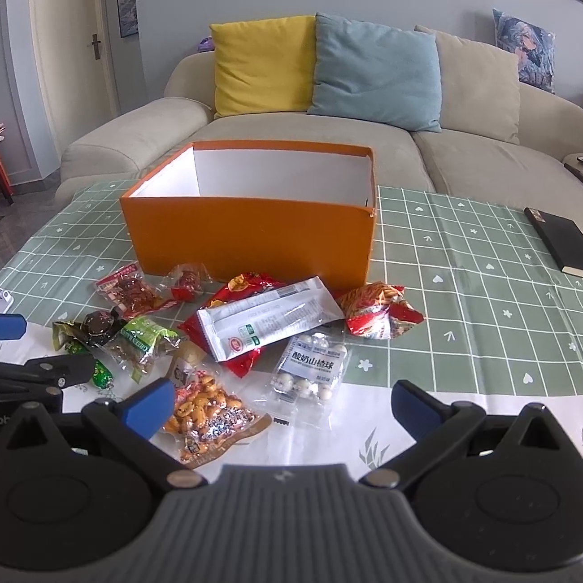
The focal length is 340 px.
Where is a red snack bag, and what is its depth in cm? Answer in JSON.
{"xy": [377, 312], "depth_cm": 29.9}
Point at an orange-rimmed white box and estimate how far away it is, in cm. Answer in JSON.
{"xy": [290, 211], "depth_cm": 32.2}
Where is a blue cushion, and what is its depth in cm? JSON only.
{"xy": [380, 73], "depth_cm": 86.6}
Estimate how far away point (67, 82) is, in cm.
172.6
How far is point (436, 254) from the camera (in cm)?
44.4
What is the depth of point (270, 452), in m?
0.258
